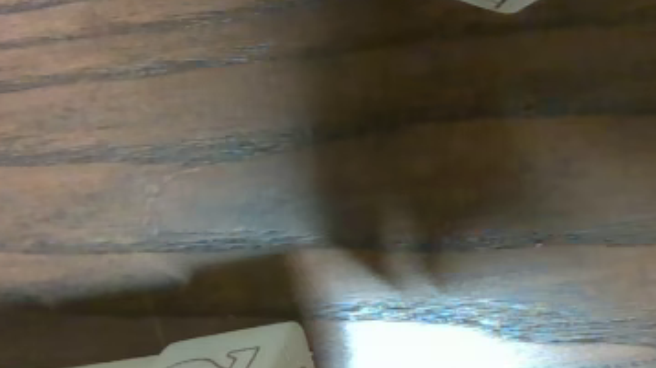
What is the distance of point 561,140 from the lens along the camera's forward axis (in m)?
0.104

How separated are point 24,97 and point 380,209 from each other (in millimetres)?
71

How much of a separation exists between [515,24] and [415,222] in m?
0.040

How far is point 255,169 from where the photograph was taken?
116mm

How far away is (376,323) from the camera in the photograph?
0.386 feet

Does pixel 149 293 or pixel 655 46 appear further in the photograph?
pixel 149 293

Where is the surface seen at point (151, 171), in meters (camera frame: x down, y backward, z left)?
(-0.002, -0.119, 0.034)

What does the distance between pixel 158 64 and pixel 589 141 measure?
80 mm

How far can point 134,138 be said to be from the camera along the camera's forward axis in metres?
0.119

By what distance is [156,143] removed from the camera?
4.65 inches

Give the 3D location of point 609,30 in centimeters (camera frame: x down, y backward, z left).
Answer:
(-2.7, -9.9, -4.9)

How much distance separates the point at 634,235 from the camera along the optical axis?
105 millimetres

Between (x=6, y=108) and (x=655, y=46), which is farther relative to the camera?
(x=6, y=108)

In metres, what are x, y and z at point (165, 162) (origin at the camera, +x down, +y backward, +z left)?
(-0.004, -0.119, 0.031)

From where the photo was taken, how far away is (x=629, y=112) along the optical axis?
101 millimetres

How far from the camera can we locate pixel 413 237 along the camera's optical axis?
0.371ft

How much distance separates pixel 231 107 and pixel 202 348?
1.87 inches

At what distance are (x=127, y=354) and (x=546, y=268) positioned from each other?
3.49 inches

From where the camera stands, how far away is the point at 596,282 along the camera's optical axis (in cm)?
10.8

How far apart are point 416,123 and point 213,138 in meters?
0.038
